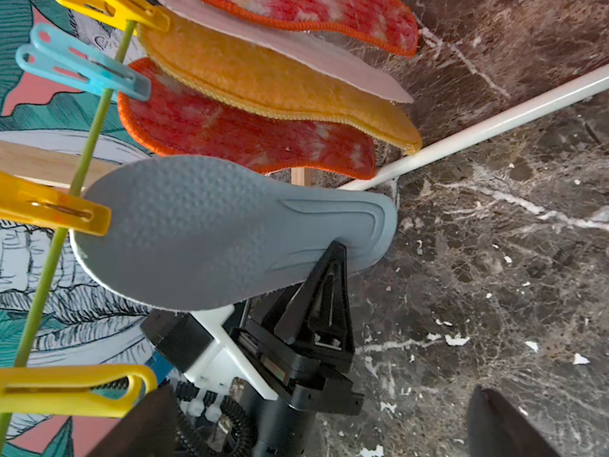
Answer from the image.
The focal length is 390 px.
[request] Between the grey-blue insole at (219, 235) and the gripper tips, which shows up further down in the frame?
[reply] the gripper tips
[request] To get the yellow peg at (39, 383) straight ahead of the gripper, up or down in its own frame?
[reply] down
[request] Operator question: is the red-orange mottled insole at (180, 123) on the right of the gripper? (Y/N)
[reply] N
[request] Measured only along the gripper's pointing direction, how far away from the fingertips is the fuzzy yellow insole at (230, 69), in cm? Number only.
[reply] 18.0
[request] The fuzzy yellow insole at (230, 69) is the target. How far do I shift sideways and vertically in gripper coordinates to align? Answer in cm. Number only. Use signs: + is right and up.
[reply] [-5.5, 3.9]
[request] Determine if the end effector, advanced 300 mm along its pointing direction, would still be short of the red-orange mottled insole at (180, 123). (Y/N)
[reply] N
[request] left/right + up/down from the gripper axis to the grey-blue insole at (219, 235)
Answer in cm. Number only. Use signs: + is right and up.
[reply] [-5.8, -3.7]
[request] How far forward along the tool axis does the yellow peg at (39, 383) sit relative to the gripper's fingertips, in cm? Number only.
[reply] 4.1
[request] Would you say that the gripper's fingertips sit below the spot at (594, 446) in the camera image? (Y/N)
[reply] N
